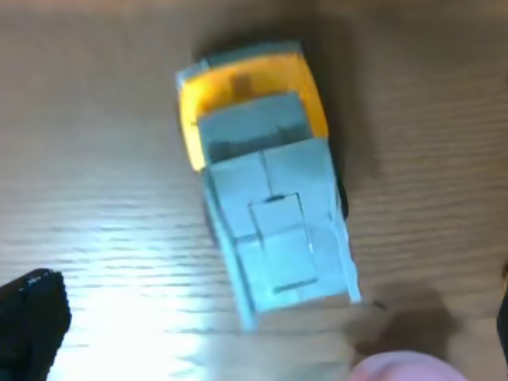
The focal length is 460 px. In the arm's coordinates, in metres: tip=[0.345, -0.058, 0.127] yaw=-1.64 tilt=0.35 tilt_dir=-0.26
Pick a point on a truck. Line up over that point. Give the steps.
Truck: at (264, 179)
Where the gripper would land: (264, 227)
Gap right in the image ≈ 0.000 m
Gap up in the image ≈ 0.017 m
Image right, in the arm's axes = (cos(yaw), sin(yaw)) = (cos(-1.64), sin(-1.64)) = (-0.069, -0.998)
Image up, in the arm's axes = (-sin(yaw), cos(yaw)) = (0.998, -0.069)
Move = gap right × image right + gap up × image up = 0.000 × (-0.069, -0.998) + 0.017 × (0.998, -0.069) = (0.017, -0.001) m
Target = tip + move = (0.345, -0.058) + (0.017, -0.001) = (0.362, -0.059) m
Distance to move = √(0.017² + (-0.001)²) = 0.017 m
Lined up to begin with (within 0.02 m)? 0.017 < 0.02, so yes
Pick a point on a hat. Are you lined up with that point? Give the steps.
Hat: at (408, 377)
Where the gripper would land: (264, 227)
Gap right in the image ≈ 0.077 m
Gap up in the image ≈ -0.096 m
Image right, in the arm's axes = (cos(yaw), sin(yaw)) = (cos(-1.64), sin(-1.64)) = (-0.069, -0.998)
Image up, in the arm's axes = (-sin(yaw), cos(yaw)) = (0.998, -0.069)
Move = gap right × image right + gap up × image up = 0.077 × (-0.069, -0.998) + (-0.096) × (0.998, -0.069) = (-0.101, -0.070) m
Target = tip + move = (0.345, -0.058) + (-0.101, -0.070) = (0.244, -0.128) m
Distance to move = √((-0.101)² + (-0.070)²) = 0.123 m
Lined up (within 0.02 m)? 0.123 ≥ 0.02, so no
